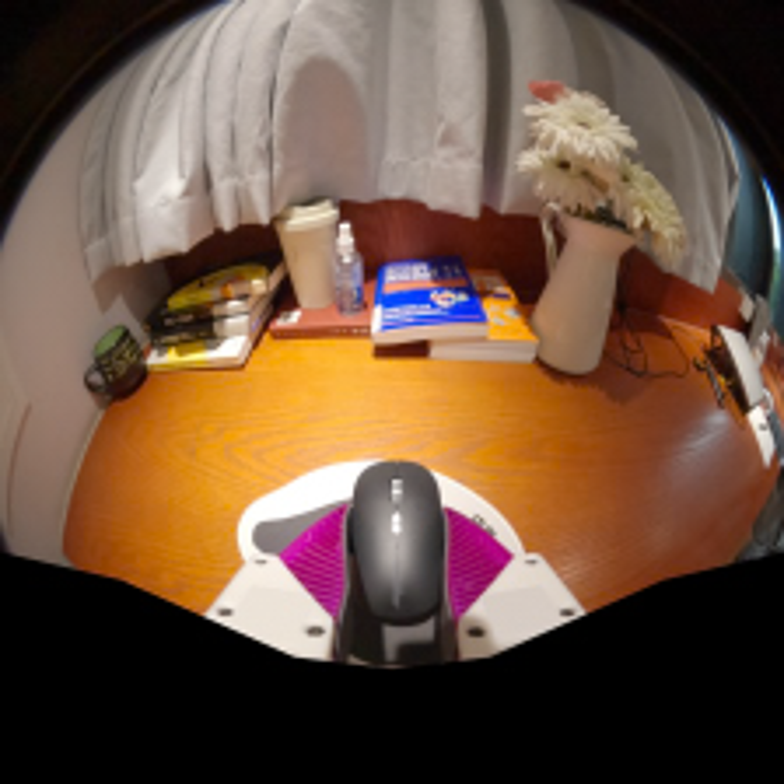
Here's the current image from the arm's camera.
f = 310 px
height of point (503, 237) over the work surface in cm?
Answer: 10.7 cm
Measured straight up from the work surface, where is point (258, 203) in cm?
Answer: 21.4 cm
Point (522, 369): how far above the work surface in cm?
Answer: 0.0 cm
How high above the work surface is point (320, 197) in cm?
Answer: 19.2 cm
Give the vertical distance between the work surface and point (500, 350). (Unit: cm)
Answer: 1.8 cm
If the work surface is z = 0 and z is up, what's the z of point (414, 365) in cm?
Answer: 0.0 cm
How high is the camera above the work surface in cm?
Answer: 26.9 cm
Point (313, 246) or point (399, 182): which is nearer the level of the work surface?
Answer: point (313, 246)
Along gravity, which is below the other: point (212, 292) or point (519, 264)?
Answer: point (519, 264)
